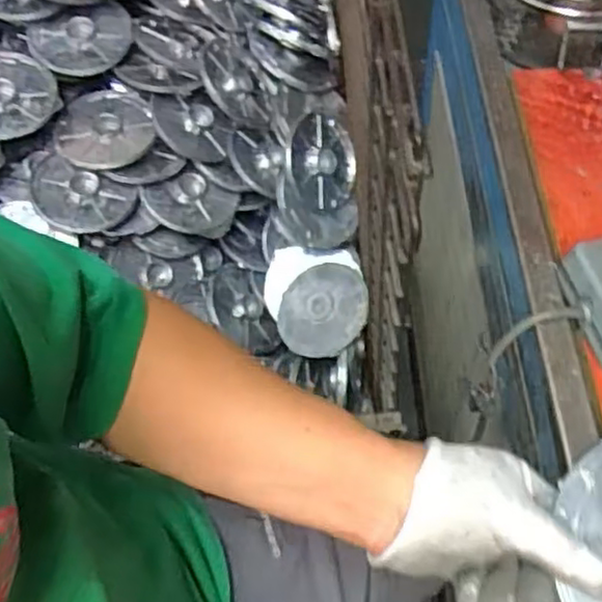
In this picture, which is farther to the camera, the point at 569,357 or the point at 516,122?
the point at 516,122

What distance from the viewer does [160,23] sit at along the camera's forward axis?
1002 mm

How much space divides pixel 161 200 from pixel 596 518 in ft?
2.44

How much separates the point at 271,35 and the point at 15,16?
35.7 centimetres

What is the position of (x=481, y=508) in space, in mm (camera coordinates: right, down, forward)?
(90, 102, 355)

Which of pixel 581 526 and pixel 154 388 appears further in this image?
pixel 154 388

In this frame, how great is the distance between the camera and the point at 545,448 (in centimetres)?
46.1

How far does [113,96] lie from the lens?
989 mm

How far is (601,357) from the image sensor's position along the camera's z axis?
17.64 inches

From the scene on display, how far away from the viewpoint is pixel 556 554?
1.167 feet

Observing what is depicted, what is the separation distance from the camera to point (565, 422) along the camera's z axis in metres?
0.43

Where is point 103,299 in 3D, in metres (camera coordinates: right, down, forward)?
(-0.113, -0.002, 0.416)

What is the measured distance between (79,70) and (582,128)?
695 mm

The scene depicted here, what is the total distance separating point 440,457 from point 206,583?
20.1cm

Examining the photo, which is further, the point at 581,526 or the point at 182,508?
the point at 182,508

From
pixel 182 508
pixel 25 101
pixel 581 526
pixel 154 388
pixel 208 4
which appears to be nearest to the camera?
pixel 581 526

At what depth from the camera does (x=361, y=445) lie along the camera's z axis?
382mm

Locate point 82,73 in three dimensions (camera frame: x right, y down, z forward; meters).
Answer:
(-0.299, -0.314, 0.963)

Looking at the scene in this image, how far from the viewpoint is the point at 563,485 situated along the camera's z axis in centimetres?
39.5

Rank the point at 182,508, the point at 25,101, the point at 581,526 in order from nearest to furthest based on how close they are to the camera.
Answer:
the point at 581,526 → the point at 182,508 → the point at 25,101

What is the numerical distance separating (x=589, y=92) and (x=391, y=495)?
0.39 meters

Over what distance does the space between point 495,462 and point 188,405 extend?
0.17 m

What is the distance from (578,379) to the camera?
430 mm
